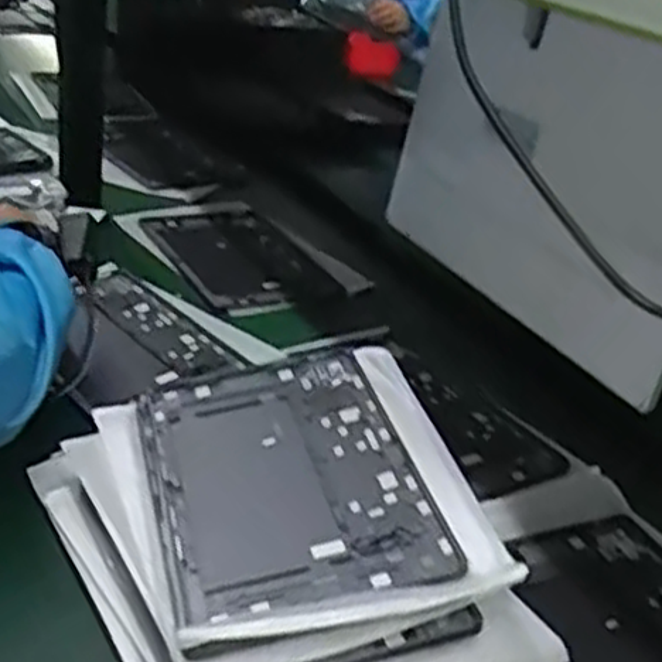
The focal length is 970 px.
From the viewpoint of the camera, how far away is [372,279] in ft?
3.70

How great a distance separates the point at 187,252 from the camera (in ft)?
3.81

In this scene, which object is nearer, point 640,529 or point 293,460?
point 293,460

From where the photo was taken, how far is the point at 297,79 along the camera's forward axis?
5.973 feet

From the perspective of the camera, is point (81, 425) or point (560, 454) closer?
point (81, 425)

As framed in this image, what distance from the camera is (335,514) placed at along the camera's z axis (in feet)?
2.07

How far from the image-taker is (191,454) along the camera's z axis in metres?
0.69

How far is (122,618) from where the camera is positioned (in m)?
0.60

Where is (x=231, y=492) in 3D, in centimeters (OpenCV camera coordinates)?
(-6.7, 10.8, 65.5)

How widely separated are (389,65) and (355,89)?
0.34 metres

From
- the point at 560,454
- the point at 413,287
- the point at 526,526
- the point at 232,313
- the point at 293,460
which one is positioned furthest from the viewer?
the point at 413,287

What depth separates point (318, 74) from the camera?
6.060 ft

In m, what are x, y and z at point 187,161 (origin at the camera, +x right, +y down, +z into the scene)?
(-0.227, -0.267, 1.515)

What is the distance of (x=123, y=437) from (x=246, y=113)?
1189 millimetres

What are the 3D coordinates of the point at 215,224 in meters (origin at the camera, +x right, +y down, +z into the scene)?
(-0.146, -0.136, 1.221)

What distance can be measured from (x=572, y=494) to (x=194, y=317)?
1.371 ft

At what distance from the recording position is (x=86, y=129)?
115.0 cm

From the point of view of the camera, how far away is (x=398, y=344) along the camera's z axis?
1.01 m

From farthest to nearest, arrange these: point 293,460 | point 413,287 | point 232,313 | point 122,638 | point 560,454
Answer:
1. point 413,287
2. point 232,313
3. point 560,454
4. point 293,460
5. point 122,638

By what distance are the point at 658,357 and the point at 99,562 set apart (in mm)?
462

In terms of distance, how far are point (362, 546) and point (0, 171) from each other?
0.80 metres

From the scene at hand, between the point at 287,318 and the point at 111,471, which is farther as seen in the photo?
the point at 287,318

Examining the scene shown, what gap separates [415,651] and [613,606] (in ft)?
0.69
